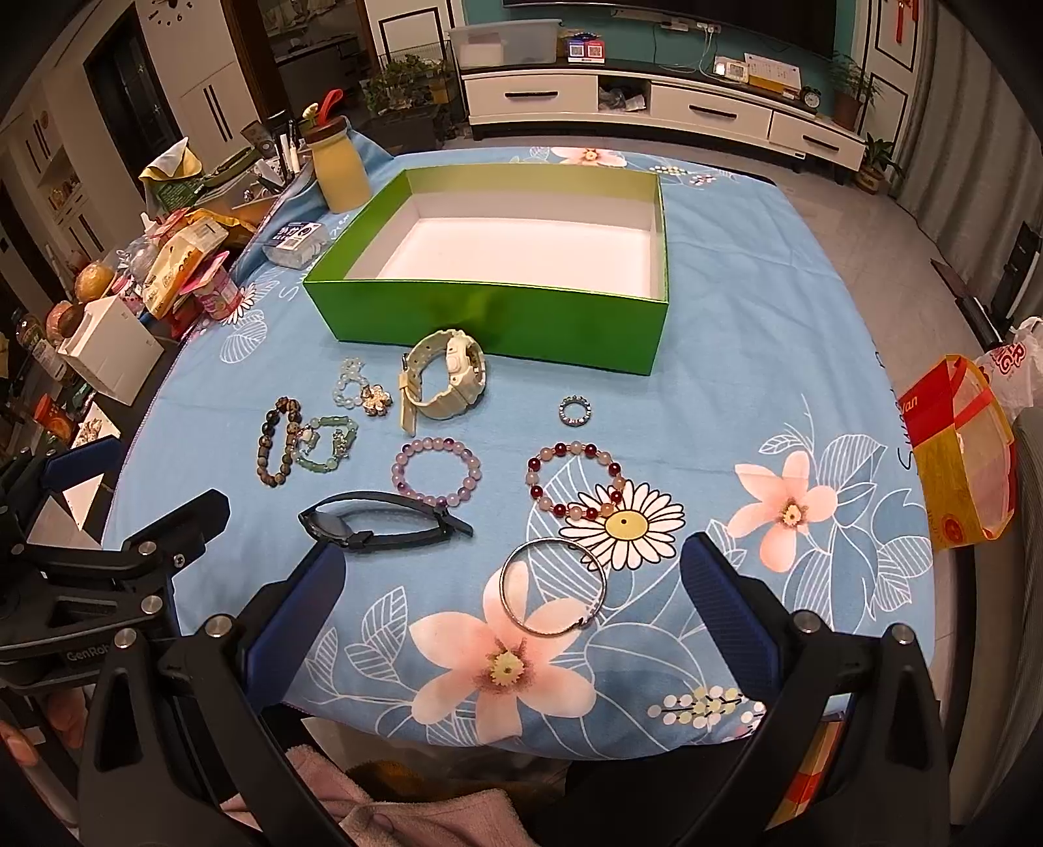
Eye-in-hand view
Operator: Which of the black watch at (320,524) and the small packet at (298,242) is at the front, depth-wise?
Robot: The black watch
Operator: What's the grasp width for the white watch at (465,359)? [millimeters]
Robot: 65 mm
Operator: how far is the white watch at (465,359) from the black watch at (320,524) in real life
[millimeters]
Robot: 145 mm
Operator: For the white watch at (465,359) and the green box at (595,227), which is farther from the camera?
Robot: The green box
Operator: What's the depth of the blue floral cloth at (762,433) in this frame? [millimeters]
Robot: 254 mm
